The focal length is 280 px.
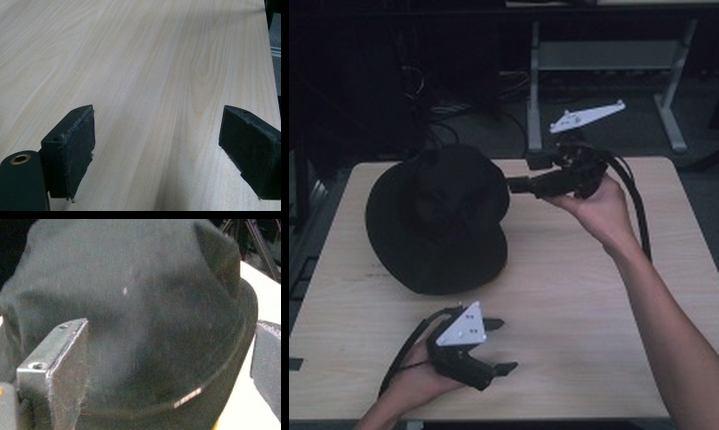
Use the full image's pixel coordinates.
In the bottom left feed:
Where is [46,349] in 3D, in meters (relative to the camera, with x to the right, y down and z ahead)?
(-0.027, 0.007, 0.079)

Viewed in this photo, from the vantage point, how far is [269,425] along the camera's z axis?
31.9cm

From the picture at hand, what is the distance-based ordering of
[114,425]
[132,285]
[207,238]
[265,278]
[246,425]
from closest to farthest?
[132,285]
[207,238]
[114,425]
[246,425]
[265,278]

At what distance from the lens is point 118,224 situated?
16.1cm

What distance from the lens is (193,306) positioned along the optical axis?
160 mm

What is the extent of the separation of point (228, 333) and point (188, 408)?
102 mm

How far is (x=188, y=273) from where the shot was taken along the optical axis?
154mm

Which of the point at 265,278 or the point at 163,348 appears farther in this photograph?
the point at 265,278

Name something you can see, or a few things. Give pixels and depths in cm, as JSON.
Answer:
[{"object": "hat", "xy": [129, 311], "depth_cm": 14.8}]

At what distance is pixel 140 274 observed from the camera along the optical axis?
0.481 ft

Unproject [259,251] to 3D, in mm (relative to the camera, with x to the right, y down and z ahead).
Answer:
(631, -386, 1437)

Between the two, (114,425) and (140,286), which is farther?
(114,425)

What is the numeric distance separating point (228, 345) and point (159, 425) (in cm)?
10.9

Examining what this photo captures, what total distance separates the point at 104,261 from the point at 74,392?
8.7 cm

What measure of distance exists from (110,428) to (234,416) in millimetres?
169

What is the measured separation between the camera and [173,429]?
0.829ft

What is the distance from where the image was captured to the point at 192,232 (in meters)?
0.156

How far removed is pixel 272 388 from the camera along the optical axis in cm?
8.7
